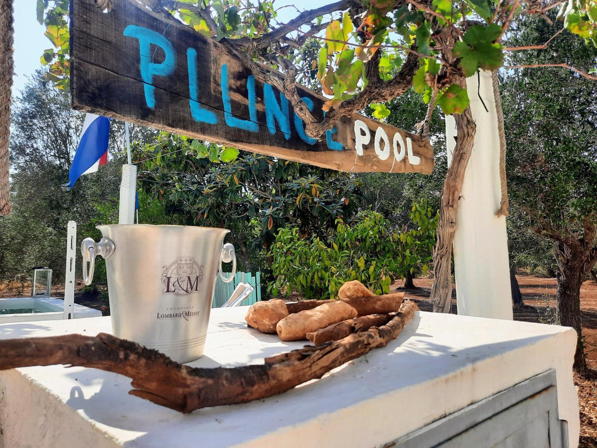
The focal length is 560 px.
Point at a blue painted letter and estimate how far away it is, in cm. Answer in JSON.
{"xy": [148, 58], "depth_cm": 115.7}
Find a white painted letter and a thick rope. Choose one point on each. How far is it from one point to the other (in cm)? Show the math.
White painted letter: pixel (361, 136), depth ≈ 169.4 cm
Thick rope: pixel (502, 147), depth ≈ 167.7 cm
Gap in the image plane ≈ 42.2 cm
Depth gap = 169.4 - 167.7 = 1.7 cm
Straight-line distance = √(gap in the image plane² + depth gap²) = √(42.2² + 1.7²) = 42.2 cm
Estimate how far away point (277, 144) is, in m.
1.434
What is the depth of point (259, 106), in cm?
139.7
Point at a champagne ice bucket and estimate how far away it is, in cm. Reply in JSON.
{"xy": [160, 282], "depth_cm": 88.6}
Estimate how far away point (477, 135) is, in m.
1.691
